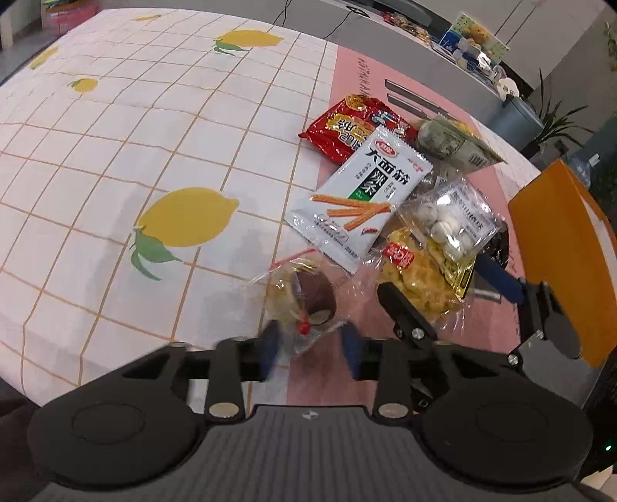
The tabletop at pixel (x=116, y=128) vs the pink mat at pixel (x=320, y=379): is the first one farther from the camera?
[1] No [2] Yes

[2]

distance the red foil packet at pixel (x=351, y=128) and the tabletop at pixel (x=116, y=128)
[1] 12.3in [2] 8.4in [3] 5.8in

[2]

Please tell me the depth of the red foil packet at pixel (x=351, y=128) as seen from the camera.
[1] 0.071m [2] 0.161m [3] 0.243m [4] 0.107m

[3]

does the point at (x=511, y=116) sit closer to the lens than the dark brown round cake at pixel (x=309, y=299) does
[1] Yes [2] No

[2]

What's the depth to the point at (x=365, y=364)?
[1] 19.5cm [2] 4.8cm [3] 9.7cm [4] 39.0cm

[3]

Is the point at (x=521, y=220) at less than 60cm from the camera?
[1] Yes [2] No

[1]

